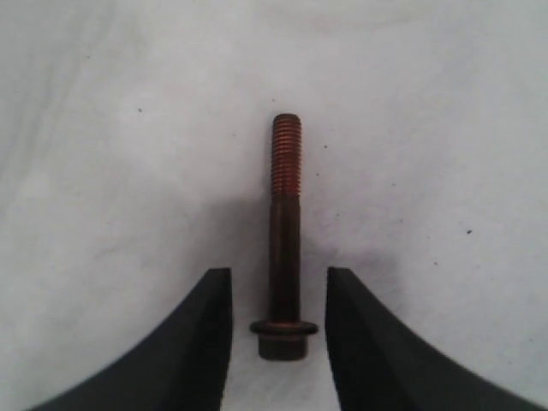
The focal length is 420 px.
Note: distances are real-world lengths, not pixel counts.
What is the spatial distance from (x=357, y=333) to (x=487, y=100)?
102mm

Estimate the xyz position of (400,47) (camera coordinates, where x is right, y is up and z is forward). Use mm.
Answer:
(42, 47, 142)

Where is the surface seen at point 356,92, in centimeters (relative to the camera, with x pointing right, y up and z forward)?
(2.7, 3.1, 13.8)

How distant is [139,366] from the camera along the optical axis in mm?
71

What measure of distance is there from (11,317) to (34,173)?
40 millimetres

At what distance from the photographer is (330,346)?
11.2 cm

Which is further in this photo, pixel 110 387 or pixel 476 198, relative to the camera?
pixel 476 198

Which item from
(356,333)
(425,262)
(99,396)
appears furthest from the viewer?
(425,262)

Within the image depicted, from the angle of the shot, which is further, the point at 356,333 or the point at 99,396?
the point at 356,333

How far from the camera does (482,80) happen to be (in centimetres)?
14.7

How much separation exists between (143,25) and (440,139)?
102 mm

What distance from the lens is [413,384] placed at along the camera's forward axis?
0.214 ft

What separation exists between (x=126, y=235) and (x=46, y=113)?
0.041 m

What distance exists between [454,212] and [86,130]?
11.8cm

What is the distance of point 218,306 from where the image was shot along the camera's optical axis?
96 millimetres

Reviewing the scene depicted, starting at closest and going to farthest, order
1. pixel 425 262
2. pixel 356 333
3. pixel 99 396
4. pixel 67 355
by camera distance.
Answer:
pixel 99 396, pixel 356 333, pixel 67 355, pixel 425 262

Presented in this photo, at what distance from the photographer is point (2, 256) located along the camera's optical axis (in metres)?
0.117

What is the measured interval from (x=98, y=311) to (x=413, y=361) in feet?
0.286

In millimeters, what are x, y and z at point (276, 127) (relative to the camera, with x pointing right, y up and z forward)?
(0, 18, 129)

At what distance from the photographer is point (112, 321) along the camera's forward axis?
12.0cm

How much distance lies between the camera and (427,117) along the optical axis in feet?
0.467

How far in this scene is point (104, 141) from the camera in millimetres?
123
